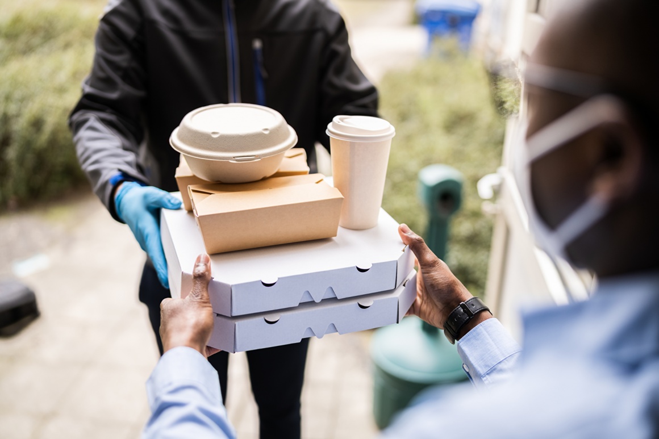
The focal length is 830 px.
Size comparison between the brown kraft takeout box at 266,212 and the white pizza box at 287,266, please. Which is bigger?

white pizza box

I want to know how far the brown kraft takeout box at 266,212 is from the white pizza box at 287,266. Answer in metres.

0.074

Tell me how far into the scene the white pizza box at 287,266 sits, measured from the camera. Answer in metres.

1.044

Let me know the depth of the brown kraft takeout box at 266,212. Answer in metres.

1.055

